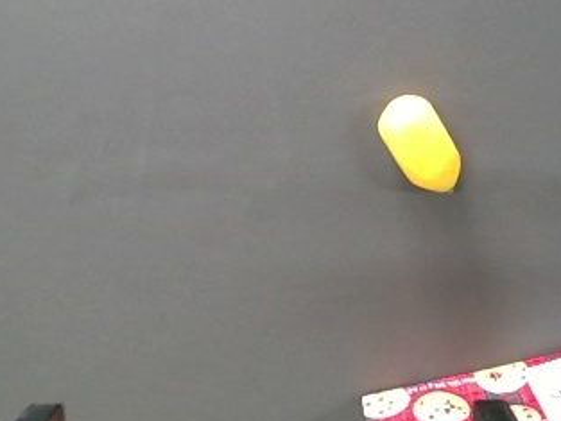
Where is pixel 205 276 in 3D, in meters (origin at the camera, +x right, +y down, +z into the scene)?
(-0.065, 0.057, 0.613)

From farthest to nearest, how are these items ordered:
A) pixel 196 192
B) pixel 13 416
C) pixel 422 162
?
pixel 13 416, pixel 196 192, pixel 422 162

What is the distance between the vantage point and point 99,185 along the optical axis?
597 millimetres

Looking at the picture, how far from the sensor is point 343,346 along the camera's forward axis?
0.62 metres

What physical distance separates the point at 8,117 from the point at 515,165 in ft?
1.40

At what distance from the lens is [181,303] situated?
620 mm

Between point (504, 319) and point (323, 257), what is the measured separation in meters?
0.17

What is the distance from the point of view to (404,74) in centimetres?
55.9

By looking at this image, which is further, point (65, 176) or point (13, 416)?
point (13, 416)

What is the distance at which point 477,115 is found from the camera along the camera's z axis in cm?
56.5

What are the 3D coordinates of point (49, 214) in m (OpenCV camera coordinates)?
(-0.197, 0.002, 0.606)

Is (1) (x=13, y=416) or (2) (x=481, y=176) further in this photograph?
(1) (x=13, y=416)

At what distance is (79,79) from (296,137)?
18.4 cm

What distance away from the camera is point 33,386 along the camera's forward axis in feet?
2.18

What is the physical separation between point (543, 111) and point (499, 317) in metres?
0.18

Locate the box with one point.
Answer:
(515, 412)

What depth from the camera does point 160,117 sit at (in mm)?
580

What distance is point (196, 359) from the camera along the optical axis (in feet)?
2.08
